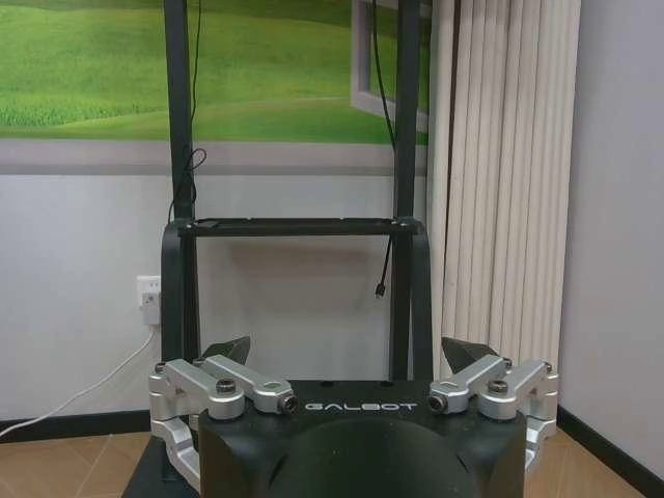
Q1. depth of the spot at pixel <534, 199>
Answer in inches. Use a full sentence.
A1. From the viewpoint of this photo, the spot at pixel <534, 199> is 39.4 inches away.

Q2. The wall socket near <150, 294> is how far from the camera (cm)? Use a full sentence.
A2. In camera coordinates, the wall socket near <150, 294> has a depth of 101.9 centimeters.

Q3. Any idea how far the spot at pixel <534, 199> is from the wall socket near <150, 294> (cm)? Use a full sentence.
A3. As the crow flies, the spot at pixel <534, 199> to the wall socket near <150, 294> is 98.7 centimeters.

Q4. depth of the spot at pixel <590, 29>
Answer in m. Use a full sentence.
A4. Measured from the camera, the spot at pixel <590, 29> is 0.965 meters away.

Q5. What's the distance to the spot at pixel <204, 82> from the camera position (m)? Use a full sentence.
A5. Measured from the camera, the spot at pixel <204, 82> is 0.976 meters away.

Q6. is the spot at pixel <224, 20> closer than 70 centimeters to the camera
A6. no

